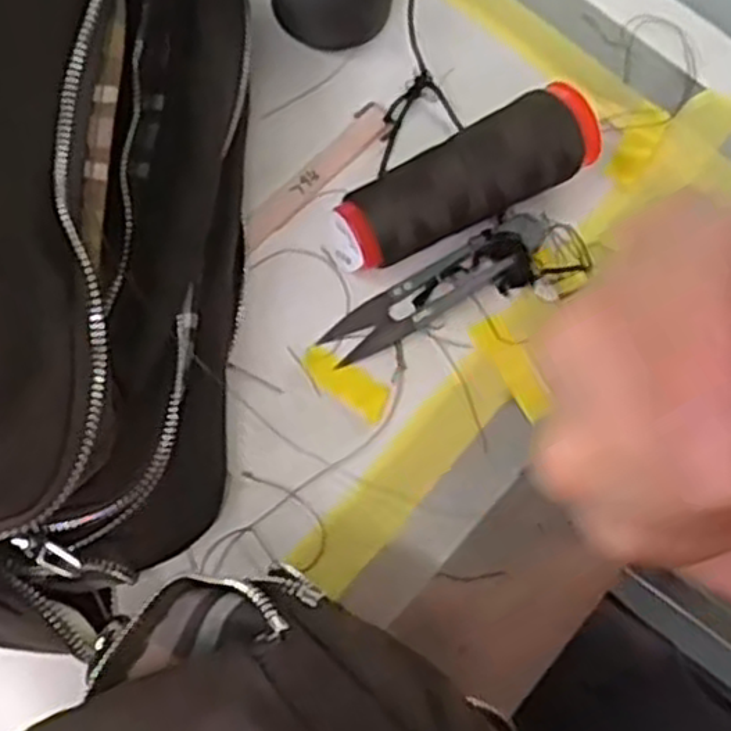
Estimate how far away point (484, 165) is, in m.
0.38
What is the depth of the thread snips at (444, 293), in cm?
39.1
